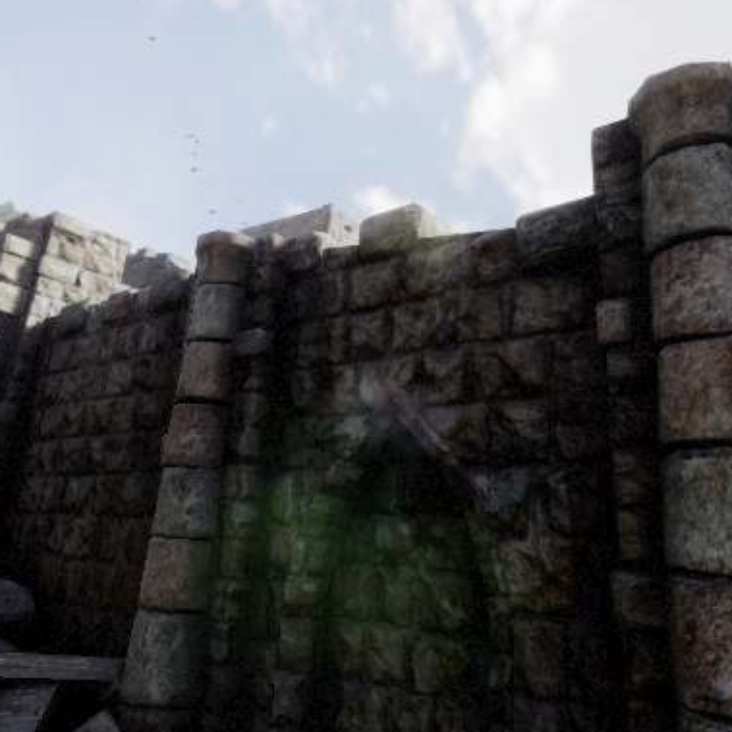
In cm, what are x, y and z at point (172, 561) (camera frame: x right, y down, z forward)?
(-167, 168, 573)

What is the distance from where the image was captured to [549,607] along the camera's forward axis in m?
4.06

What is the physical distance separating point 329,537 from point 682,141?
4.10 m

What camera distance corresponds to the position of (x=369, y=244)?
578 centimetres

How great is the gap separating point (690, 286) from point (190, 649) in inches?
193

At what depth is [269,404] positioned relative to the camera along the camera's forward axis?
242 inches

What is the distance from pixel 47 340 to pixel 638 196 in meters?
8.68

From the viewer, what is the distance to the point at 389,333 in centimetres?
544

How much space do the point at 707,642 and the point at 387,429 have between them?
111 inches

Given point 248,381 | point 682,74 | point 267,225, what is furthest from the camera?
point 267,225

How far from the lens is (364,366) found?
5.54m

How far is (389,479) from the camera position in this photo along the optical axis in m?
5.42

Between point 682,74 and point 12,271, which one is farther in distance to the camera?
point 12,271

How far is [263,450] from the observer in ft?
19.8

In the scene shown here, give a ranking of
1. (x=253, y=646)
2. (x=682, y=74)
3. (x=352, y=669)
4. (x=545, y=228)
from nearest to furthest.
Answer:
1. (x=682, y=74)
2. (x=545, y=228)
3. (x=352, y=669)
4. (x=253, y=646)

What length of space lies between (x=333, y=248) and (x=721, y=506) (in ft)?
13.8

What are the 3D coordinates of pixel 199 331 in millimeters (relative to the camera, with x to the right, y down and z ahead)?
(-1648, -376, 6314)

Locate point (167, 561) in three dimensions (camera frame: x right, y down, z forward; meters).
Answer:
(-1.73, 1.69, 5.75)

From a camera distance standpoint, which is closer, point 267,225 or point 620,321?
point 620,321

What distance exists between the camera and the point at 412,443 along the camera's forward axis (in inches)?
211

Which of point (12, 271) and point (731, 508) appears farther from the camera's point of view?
point (12, 271)

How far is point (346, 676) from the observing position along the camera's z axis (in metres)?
5.26

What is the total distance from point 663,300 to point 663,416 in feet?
2.26
